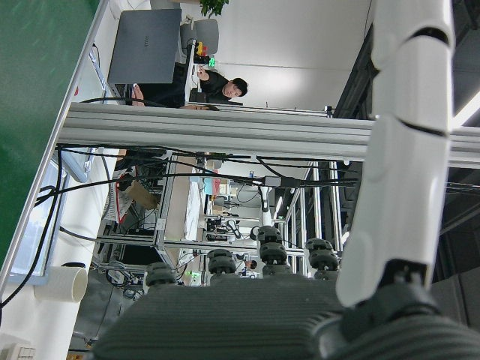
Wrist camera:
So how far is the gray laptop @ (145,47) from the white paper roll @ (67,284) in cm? Roughly 81.1 centimetres
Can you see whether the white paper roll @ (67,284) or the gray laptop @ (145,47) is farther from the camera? The gray laptop
